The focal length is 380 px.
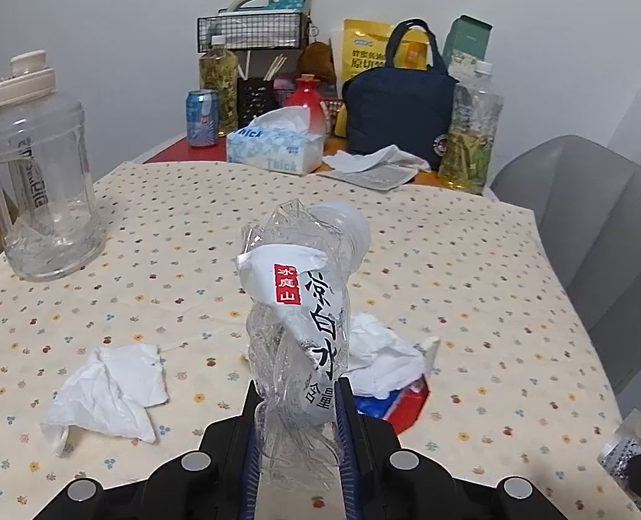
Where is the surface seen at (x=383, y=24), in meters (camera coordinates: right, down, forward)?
(0.143, -0.519, 0.706)

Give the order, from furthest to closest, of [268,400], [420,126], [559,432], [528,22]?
[528,22]
[420,126]
[559,432]
[268,400]

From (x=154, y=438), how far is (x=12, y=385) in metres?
0.136

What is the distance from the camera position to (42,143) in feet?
0.848

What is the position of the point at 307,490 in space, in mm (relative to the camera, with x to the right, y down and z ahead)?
(-6, 126, 181)

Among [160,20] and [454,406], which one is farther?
[160,20]

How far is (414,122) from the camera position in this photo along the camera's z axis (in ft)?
2.123

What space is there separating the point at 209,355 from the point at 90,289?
0.499 feet

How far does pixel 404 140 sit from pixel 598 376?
20.49 inches

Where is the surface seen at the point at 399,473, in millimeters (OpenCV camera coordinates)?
(17, 45, 70)

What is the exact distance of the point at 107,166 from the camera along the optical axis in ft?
3.600

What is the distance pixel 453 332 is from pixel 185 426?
0.738 ft

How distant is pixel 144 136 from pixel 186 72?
0.248 m

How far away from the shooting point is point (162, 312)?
293mm

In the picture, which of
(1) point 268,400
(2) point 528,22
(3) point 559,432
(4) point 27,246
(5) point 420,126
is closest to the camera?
(1) point 268,400

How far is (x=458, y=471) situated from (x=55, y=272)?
392mm

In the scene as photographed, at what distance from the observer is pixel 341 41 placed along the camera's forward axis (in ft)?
2.504

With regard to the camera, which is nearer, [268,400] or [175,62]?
[268,400]

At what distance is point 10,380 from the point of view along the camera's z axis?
0.672 ft

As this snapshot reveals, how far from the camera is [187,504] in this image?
59 millimetres

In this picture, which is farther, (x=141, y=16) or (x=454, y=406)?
(x=141, y=16)

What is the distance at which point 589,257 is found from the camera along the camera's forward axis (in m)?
0.600

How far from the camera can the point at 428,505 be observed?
60 mm
